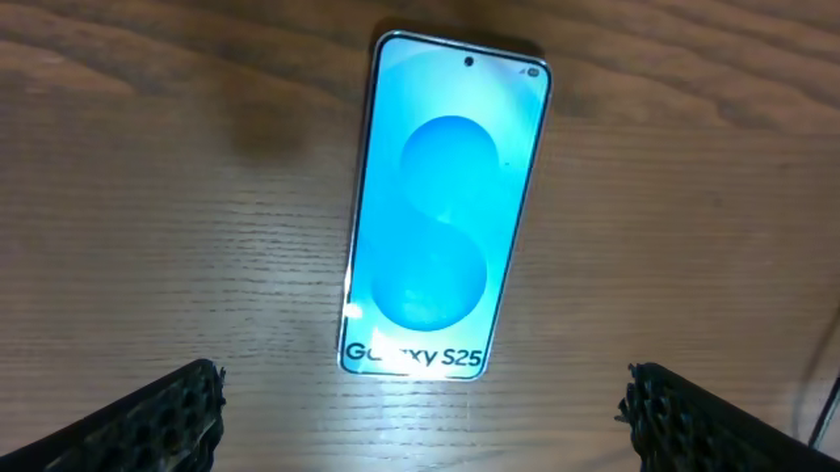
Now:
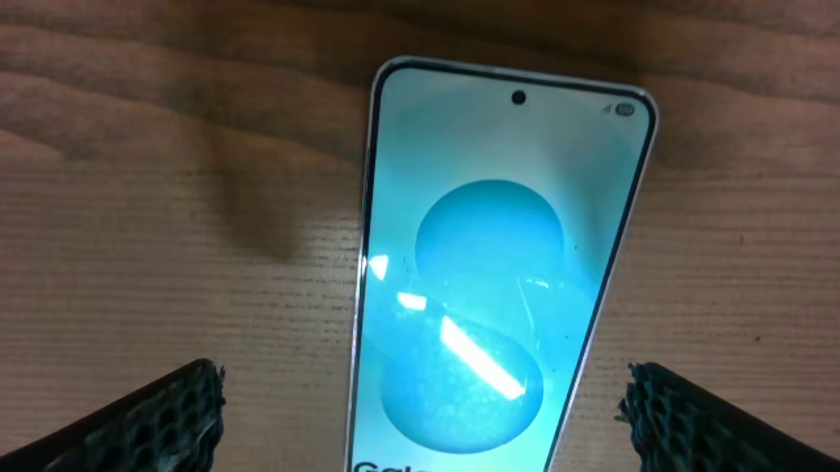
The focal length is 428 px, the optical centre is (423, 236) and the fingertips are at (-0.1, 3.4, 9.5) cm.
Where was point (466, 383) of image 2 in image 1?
[434, 273]
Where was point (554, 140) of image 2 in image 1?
[491, 91]
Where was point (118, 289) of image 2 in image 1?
[165, 201]
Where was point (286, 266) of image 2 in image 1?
[301, 182]
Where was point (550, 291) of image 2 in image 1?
[489, 197]
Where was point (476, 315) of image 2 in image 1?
[441, 217]
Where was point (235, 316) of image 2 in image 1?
[258, 224]
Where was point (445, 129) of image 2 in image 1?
[422, 80]
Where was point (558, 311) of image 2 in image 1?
[495, 211]
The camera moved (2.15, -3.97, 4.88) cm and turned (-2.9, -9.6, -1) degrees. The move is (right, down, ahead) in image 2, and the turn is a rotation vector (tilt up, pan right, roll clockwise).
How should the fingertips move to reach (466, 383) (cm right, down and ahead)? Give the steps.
In image 1: (434, 273)
Lens distortion: small
Corrected for the turn = (434, 273) rotated by (2.9, 9.6, 1) degrees = (506, 253)
Shift in y = 253 - 383 = -130 px
Pixels from centre = 253 - 236 = 17 px
Depth = (focal length * move down - pixels from centre * move ahead) / shift = (428 * (-3.97) - 17 * 4.88) / (-130) = (-1699.16 - 82.96) / (-130) = -1782.12 / (-130) = 13.7 cm
Right of the camera = (x - centre x) * depth / focal length = (466 - 423) * 13.7 / 428 = 1.4 cm
Down from the camera = (y - centre y) * depth / focal length = (383 - 236) * 13.7 / 428 = 4.7 cm
From the fingertips = (right, down, depth) - fingertips = (1.4, 4.7, 13.7) - (-0.1, 3.4, 9.5) = (1.5, 1.3, 4.2) cm
Would the fingertips close on that exact spot? no
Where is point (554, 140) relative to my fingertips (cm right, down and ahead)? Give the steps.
In image 1: (491, 91)
Lens distortion: small
Corrected for the turn = (491, 91) rotated by (2.9, 9.6, 1) degrees = (572, 61)
Shift in y = 61 - 140 = -79 px
Pixels from centre = 61 - 236 = -175 px
Depth = (focal length * move down - pixels from centre * move ahead) / shift = (428 * (-3.97) - (-175) * 4.88) / (-79) = (-1699.16 - (-854)) / (-79) = -845.16 / (-79) = 10.7 cm
Right of the camera = (x - centre x) * depth / focal length = (554 - 423) * 10.7 / 428 = 3.3 cm
Down from the camera = (y - centre y) * depth / focal length = (140 - 236) * 10.7 / 428 = -2.4 cm
From the fingertips = (right, down, depth) - fingertips = (3.3, -2.4, 10.7) - (-0.1, 3.4, 9.5) = (3.4, -5.8, 1.2) cm
Would the fingertips close on that exact spot? no
